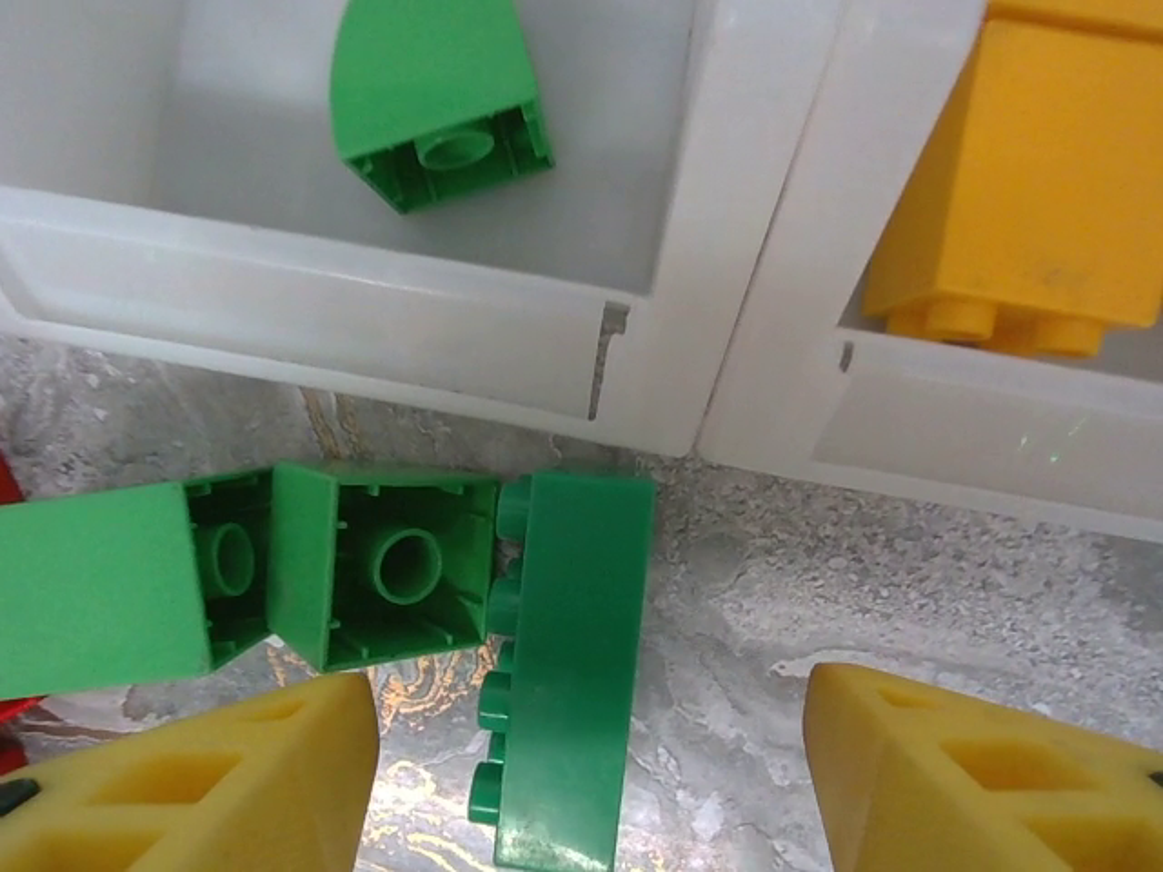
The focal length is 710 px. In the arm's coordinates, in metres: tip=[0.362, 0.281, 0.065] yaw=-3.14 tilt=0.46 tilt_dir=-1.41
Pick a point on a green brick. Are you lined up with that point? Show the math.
Green brick: at (382, 553)
Spot straight below the gripper: (599, 669)
Offset right in the image: about -0.036 m
Offset up in the image: about 0.017 m
Image right, in the arm's axes = (cos(yaw), sin(yaw)) = (cos(-3.14), sin(-3.14)) = (-1.000, -0.002)
Image up, in the arm's axes = (-sin(yaw), cos(yaw)) = (0.002, -1.000)
Move = offset right * image right + offset up * image up = -0.036 * (-1.000, -0.002) + 0.017 * (0.002, -1.000) = (0.036, -0.017) m
Goal = tip + move = (0.362, 0.281) + (0.036, -0.017) = (0.398, 0.264) m
Length of the move = sqrt(0.036^2 + (-0.017)^2) = 0.040 m
Lined up (within 0.02 m)? 0.040 >= 0.02, so no
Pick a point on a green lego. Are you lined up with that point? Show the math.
Green lego: at (438, 118)
Spot straight below the gripper: (599, 669)
Offset right in the image: about -0.022 m
Offset up in the image: about 0.084 m
Image right, in the arm's axes = (cos(yaw), sin(yaw)) = (cos(-3.14), sin(-3.14)) = (-1.000, -0.002)
Image up, in the arm's axes = (-sin(yaw), cos(yaw)) = (0.002, -1.000)
Move = offset right * image right + offset up * image up = -0.022 * (-1.000, -0.002) + 0.084 * (0.002, -1.000) = (0.022, -0.084) m
Goal = tip + move = (0.362, 0.281) + (0.022, -0.084) = (0.384, 0.197) m
Length of the move = sqrt(0.022^2 + (-0.084)^2) = 0.087 m
Lined up (within 0.02 m)? 0.087 >= 0.02, so no
